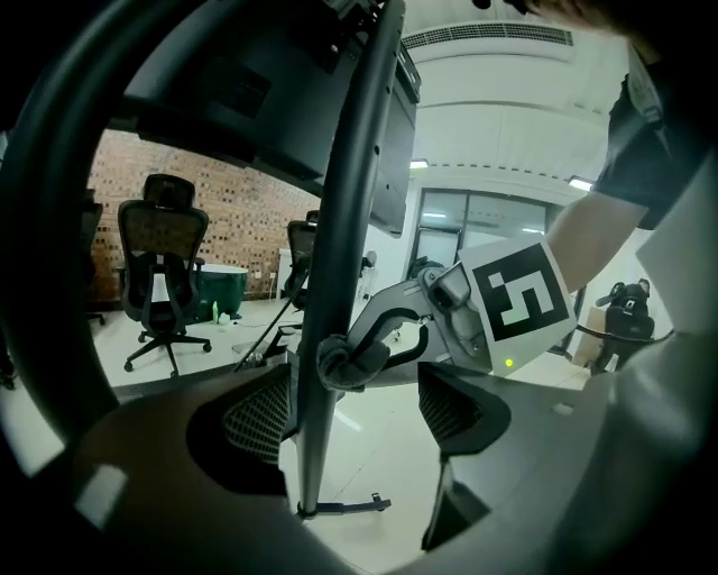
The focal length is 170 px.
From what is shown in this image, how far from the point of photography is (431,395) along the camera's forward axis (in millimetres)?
71

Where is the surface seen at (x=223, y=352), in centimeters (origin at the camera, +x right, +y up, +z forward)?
(-102.5, -52.8, 105.1)

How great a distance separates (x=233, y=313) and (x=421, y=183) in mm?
4045

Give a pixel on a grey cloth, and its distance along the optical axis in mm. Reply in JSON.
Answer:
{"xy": [334, 366], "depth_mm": 129}

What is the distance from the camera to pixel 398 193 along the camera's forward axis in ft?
1.500

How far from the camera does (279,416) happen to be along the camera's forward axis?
6.8cm

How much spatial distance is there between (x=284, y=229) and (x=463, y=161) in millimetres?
3340

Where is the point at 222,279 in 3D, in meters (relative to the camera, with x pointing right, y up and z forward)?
(-1.424, 0.045, 1.517)

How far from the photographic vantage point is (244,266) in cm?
214.2

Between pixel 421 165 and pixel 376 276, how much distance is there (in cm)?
231.3

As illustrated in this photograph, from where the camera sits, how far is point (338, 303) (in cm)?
15.7

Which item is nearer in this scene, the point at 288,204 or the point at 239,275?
the point at 239,275

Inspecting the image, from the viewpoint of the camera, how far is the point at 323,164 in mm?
208

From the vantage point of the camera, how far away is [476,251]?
0.349 ft

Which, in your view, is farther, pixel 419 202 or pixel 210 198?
pixel 419 202

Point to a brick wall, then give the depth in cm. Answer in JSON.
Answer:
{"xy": [230, 211], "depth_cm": 181.5}

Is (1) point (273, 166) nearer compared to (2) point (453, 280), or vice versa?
(2) point (453, 280)

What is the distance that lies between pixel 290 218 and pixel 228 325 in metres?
1.855

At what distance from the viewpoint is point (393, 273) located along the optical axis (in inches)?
139.15
